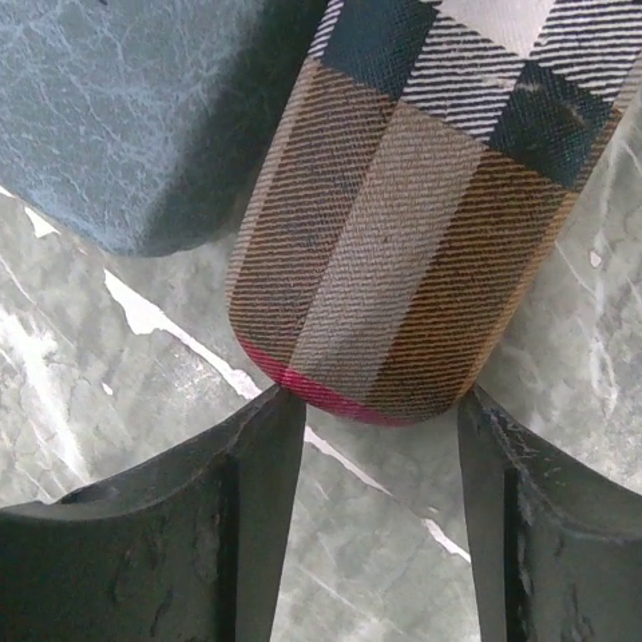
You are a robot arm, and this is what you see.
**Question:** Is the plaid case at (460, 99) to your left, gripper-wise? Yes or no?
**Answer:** No

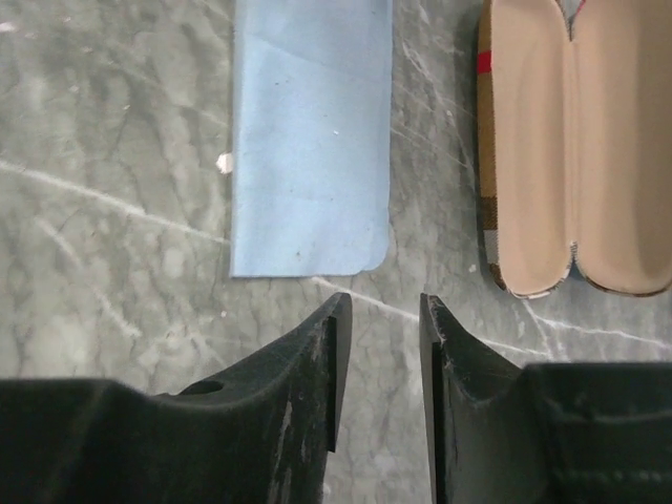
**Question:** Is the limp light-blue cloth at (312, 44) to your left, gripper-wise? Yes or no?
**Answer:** Yes

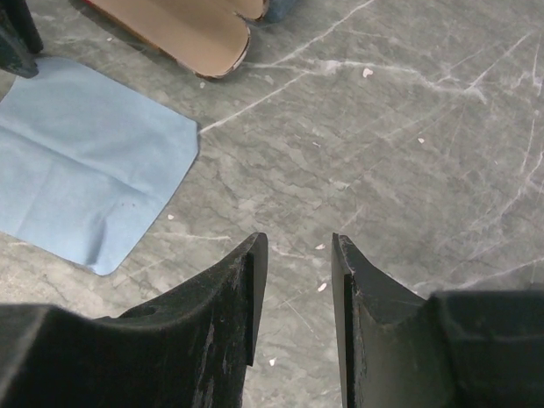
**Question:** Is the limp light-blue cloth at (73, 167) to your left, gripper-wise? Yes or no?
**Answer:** Yes

